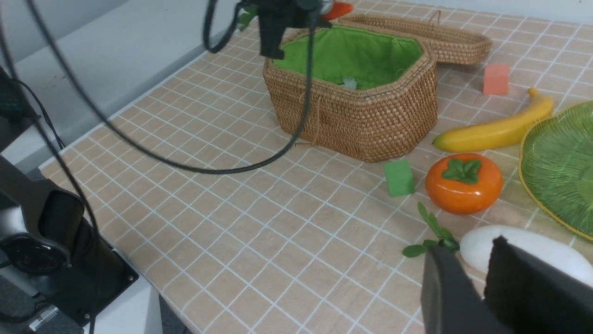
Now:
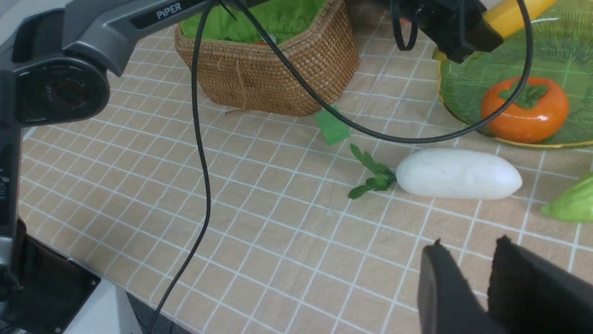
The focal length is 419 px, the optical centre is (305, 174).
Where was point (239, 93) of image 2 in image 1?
[312, 128]
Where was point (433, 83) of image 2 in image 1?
[513, 160]
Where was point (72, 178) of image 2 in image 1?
[135, 173]
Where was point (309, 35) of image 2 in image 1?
[396, 88]
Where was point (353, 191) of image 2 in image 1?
[408, 249]
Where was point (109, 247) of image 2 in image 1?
[154, 247]
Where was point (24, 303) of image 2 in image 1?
[65, 282]
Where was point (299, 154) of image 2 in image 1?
[358, 198]
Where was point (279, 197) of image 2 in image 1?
[331, 237]
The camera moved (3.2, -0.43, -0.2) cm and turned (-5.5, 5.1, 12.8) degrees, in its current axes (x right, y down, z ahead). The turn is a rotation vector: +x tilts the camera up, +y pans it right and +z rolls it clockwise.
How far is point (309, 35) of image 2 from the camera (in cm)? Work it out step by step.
In image 1: (396, 88)
Lens distortion: small
Corrected for the turn = (396, 88) rotated by (5.5, -5.1, -12.8) degrees = (334, 33)
Parallax in x = 334 - 309 = 25 px
Pixels from centre = 334 - 305 = 29 px
Depth = (focal length × move right - pixels from centre × move ahead) / parallax = (419 × 3.2 - 29 × (-0.2)) / 25 = (1340.8 - (-5.8)) / 25 = 1346.6 / 25 = 53.9 cm
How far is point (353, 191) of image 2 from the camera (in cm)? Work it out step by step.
In image 1: (408, 249)
Lens distortion: small
Corrected for the turn = (408, 249) rotated by (5.5, -5.1, -12.8) degrees = (378, 188)
Parallax in x = 378 - 353 = 25 px
Pixels from centre = 378 - 305 = 73 px
Depth = (focal length × move right - pixels from centre × move ahead) / parallax = (419 × 3.2 - 73 × (-0.2)) / 25 = (1340.8 - (-14.6)) / 25 = 1355.4 / 25 = 54.2 cm
